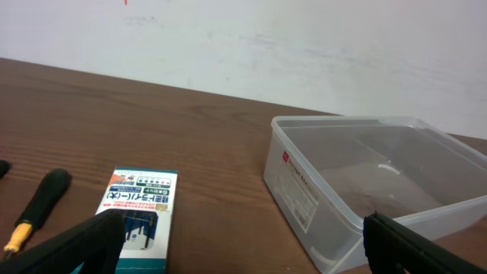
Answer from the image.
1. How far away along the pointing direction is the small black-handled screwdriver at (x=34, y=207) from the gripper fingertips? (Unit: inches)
~4.8 inches
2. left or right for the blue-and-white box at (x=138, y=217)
Left
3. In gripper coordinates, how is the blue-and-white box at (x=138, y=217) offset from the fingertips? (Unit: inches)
4.3 inches to the left, then 4.5 inches down, then 4.7 inches forward
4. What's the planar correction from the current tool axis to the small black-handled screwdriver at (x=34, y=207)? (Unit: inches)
8.4 inches to the left, then 4.0 inches down
